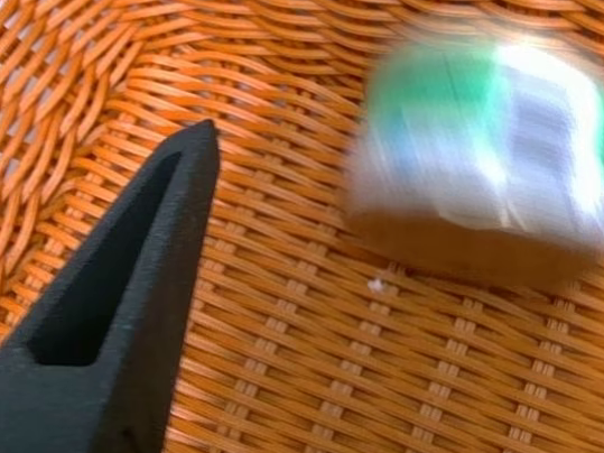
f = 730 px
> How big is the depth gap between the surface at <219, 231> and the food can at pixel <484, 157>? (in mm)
65 millimeters.
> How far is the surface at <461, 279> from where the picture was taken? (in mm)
195 millimeters.
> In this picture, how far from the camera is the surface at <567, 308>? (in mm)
192 millimeters.
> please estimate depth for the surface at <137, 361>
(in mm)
83 millimeters.
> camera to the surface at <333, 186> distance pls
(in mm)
214 millimeters.
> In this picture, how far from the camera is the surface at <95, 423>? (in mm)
72 millimeters.
